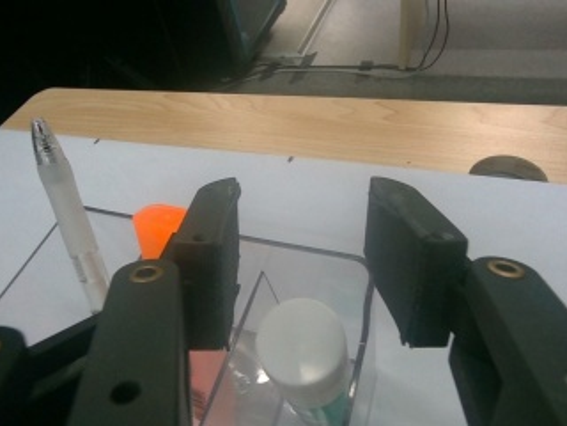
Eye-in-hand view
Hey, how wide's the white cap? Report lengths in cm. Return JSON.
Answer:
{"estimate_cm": 2.4}
